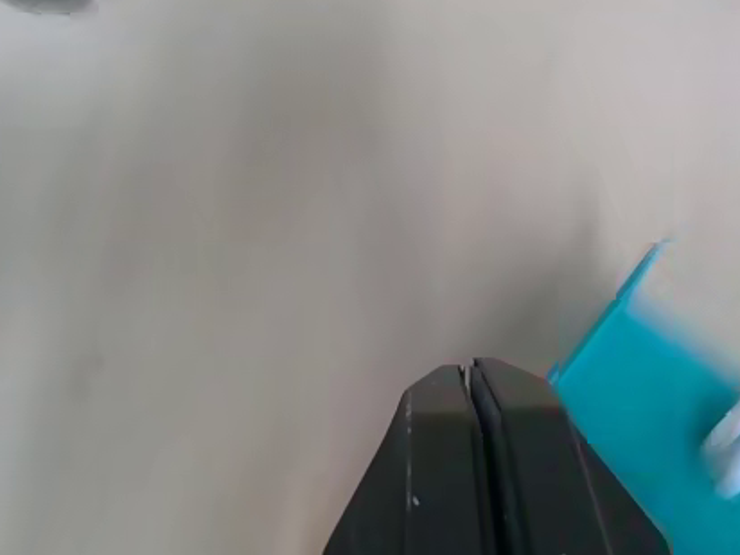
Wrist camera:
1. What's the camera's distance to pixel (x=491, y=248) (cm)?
~22.2 centimetres
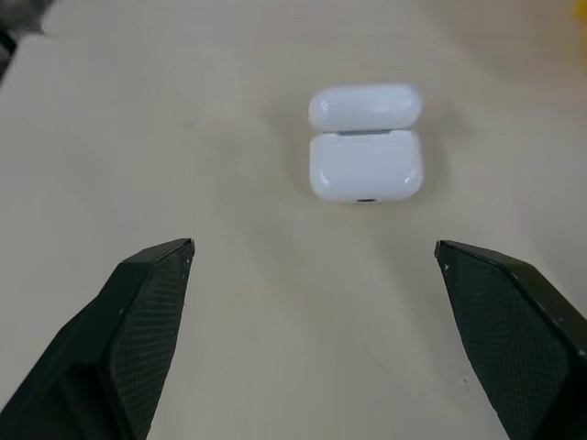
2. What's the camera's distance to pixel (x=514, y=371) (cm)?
~6.8 centimetres
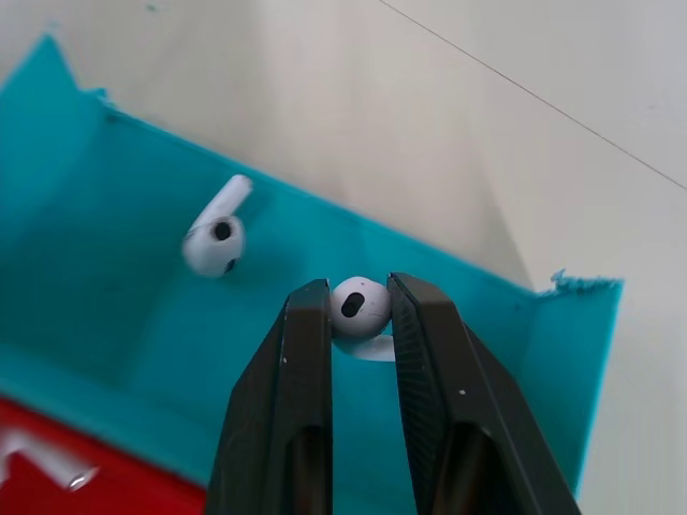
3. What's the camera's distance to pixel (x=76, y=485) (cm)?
~11.7 centimetres
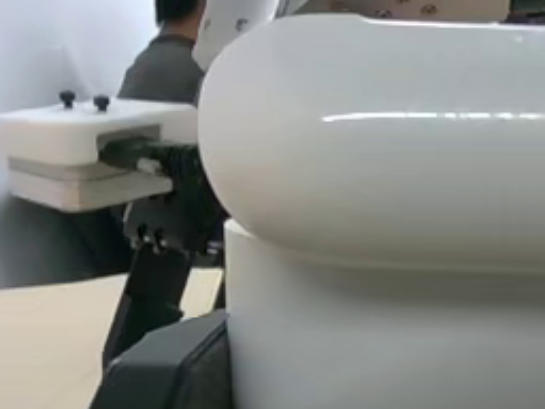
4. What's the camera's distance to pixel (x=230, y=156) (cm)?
~8.0 centimetres
